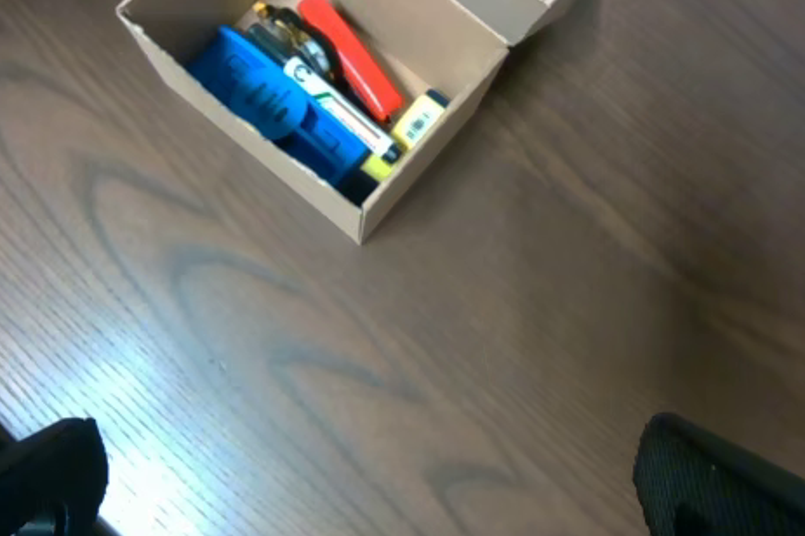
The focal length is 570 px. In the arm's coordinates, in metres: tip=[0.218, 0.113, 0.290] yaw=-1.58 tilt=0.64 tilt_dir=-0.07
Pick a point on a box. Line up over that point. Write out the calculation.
Box: at (442, 0)
Going straight down, the gripper lands at: (348, 392)
Gap right in the image ≈ 0.053 m
Gap up in the image ≈ 0.232 m
Image right, in the arm's axes = (cos(yaw), sin(yaw)) = (cos(-1.58), sin(-1.58)) = (-0.009, -1.000)
Image up, in the arm's axes = (-sin(yaw), cos(yaw)) = (1.000, -0.009)
Move = gap right × image right + gap up × image up = 0.053 × (-0.009, -1.000) + 0.232 × (1.000, -0.009) = (0.232, -0.055) m
Goal = tip + move = (0.218, 0.113) + (0.232, -0.055) = (0.450, 0.058) m
Distance to move = √(0.232² + (-0.055)²) = 0.238 m
Lined up before the move (within 0.02 m)? 0.238 ≥ 0.02, so no
